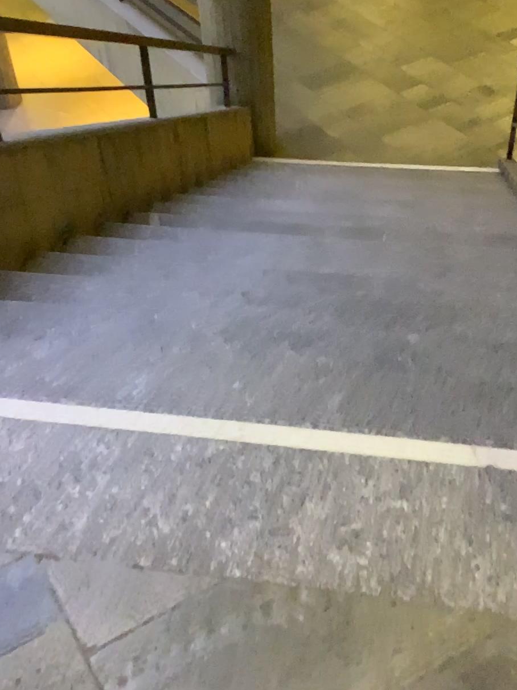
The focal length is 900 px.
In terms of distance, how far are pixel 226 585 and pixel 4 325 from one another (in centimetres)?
126

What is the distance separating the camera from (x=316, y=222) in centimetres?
410

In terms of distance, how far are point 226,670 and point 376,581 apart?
0.28 meters

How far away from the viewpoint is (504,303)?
2.81 m

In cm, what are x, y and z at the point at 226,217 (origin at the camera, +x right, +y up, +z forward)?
(-15, 59, 418)

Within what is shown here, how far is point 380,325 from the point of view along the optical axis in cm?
249

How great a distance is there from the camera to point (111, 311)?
2631 mm

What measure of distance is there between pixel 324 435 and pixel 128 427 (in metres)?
0.38

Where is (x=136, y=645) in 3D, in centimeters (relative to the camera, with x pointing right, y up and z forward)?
(-19, -46, 139)

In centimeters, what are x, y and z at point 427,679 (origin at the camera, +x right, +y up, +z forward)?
(25, -49, 133)

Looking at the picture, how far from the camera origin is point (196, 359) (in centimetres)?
224

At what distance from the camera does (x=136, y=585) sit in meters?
1.48

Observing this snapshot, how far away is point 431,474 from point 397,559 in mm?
208

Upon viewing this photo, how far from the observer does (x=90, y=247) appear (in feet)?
11.5

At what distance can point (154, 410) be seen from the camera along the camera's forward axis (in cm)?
194

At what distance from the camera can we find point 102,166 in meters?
3.97
